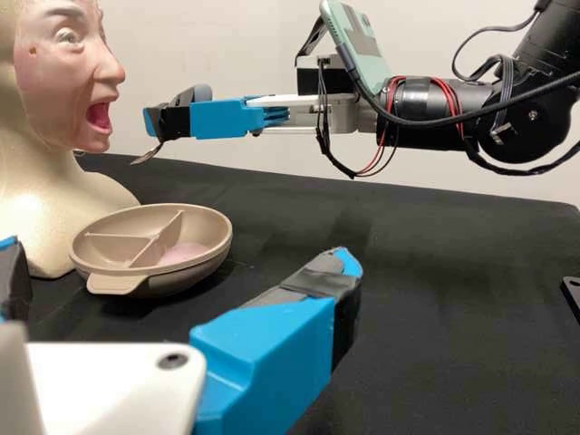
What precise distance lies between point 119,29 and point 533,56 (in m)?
0.766

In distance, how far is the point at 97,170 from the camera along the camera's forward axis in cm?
78.1

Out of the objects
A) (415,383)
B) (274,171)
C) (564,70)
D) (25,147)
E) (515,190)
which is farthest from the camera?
(274,171)

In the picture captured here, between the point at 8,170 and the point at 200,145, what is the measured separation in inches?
15.96

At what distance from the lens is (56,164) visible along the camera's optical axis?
498 millimetres

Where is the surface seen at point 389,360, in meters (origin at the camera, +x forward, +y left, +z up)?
(0.364, -0.091, -0.130)

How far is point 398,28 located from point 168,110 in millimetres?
439

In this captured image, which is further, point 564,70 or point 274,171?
point 274,171

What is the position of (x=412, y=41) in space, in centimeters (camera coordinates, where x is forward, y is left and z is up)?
(65.4, -20.1, 29.0)

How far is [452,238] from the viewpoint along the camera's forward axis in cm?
55.7

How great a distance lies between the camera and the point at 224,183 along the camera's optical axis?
73.5 cm

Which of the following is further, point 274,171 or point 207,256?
point 274,171

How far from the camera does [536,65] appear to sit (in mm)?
301

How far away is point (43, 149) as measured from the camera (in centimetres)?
47.8

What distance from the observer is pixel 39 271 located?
0.460 metres

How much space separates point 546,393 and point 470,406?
69mm

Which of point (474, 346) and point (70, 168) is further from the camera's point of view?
point (70, 168)

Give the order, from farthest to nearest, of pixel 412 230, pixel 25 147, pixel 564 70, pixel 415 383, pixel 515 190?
1. pixel 515 190
2. pixel 412 230
3. pixel 25 147
4. pixel 415 383
5. pixel 564 70

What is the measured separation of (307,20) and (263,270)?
0.443 meters

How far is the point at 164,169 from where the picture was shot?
795mm

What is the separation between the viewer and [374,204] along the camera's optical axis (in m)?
0.658

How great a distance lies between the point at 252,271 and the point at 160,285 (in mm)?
117

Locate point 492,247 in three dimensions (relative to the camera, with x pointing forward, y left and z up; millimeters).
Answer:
(535, -271, -40)
